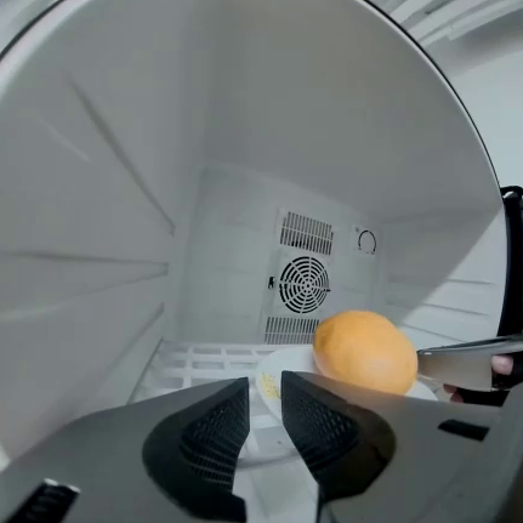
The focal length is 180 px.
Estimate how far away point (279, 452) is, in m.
0.093
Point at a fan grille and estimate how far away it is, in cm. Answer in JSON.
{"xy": [302, 285], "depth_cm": 24.5}
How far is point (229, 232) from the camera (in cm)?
21.7
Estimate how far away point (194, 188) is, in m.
0.191
